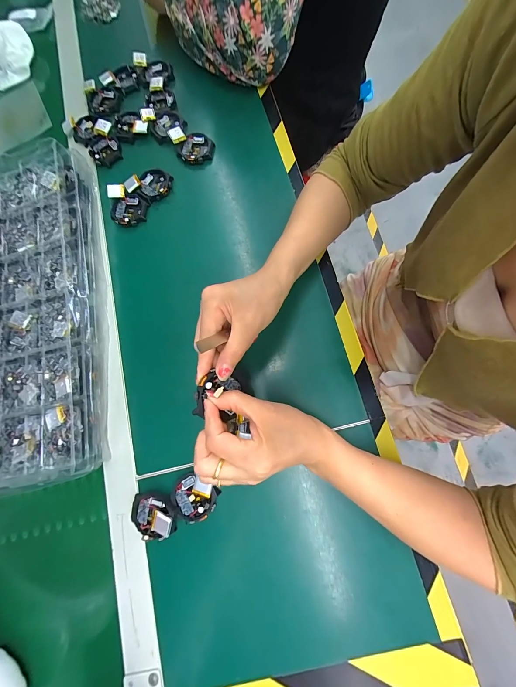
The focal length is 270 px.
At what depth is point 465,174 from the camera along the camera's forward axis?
0.225 m

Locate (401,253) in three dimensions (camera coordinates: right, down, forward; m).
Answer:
(0.268, -0.167, 0.497)

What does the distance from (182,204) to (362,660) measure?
0.570m

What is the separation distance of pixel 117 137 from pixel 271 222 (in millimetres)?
285

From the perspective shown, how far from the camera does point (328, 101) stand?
1.952 feet

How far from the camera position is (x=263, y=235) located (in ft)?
1.234

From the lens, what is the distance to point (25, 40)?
465 millimetres

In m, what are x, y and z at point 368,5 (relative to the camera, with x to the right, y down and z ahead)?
(0.195, -0.598, 0.471)

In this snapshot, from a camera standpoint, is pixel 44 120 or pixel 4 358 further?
pixel 44 120

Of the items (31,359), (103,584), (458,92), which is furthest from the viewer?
(103,584)

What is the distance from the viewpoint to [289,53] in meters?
0.401

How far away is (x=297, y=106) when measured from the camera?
0.556 meters

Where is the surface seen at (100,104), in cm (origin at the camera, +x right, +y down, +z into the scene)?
(-25.7, -39.1, 43.6)

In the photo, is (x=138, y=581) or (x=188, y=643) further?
(x=188, y=643)

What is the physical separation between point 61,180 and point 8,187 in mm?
92

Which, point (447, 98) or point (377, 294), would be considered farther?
point (377, 294)

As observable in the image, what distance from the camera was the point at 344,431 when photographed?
1.003 feet

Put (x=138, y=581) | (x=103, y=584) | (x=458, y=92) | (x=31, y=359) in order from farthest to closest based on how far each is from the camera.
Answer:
(x=103, y=584)
(x=31, y=359)
(x=138, y=581)
(x=458, y=92)

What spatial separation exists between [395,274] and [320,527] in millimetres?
381

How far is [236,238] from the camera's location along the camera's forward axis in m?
0.375

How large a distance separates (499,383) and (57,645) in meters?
0.587

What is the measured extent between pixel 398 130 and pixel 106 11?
1.951 feet

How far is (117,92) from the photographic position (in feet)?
1.437
